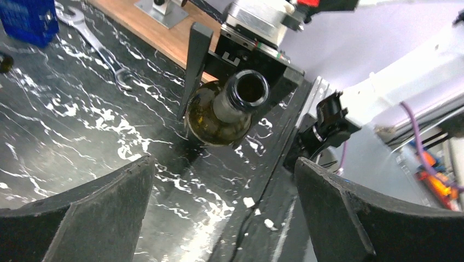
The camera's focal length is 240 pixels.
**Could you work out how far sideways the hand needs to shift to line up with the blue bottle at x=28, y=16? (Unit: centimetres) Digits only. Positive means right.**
-31.1

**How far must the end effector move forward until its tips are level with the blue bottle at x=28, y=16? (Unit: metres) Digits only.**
0.294

